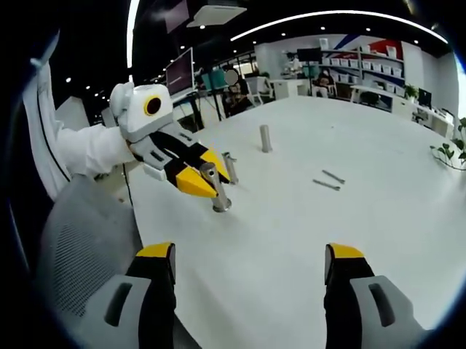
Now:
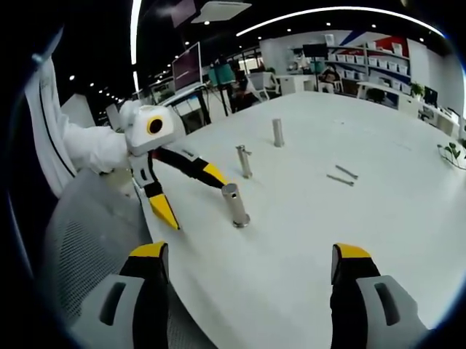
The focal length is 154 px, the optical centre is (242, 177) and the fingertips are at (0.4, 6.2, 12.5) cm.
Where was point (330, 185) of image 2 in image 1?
[318, 189]
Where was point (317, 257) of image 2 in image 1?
[307, 259]
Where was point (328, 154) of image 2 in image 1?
[316, 159]
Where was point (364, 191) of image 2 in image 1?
[352, 195]
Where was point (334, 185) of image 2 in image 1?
[321, 189]
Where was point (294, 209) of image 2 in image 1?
[280, 214]
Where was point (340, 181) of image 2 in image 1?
[326, 186]
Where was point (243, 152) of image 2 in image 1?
[228, 159]
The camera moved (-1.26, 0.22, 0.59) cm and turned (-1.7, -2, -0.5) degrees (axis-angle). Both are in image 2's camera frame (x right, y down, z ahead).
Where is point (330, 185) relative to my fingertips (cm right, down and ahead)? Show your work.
Same point in image 1: (318, 189)
Lens distortion: too large to triangulate
Depth ≈ 22.5 cm
Right of the camera ≈ 14.6 cm
Down from the camera ≈ 1.3 cm
From the fingertips = (right, down, depth) − fingertips = (14.6, 1.3, 22.5) − (0.4, 6.2, 12.5) = (14.2, -4.9, 10.0) cm
Would the fingertips close on that exact spot? no
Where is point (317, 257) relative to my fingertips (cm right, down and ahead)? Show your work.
Same point in image 1: (307, 259)
Lens distortion: too large to triangulate
Depth ≈ 14.4 cm
Right of the camera ≈ 8.7 cm
Down from the camera ≈ 9.2 cm
From the fingertips = (right, down, depth) − fingertips = (8.7, 9.2, 14.4) − (0.4, 6.2, 12.5) = (8.3, 3.0, 1.9) cm
Would the fingertips close on that exact spot? no
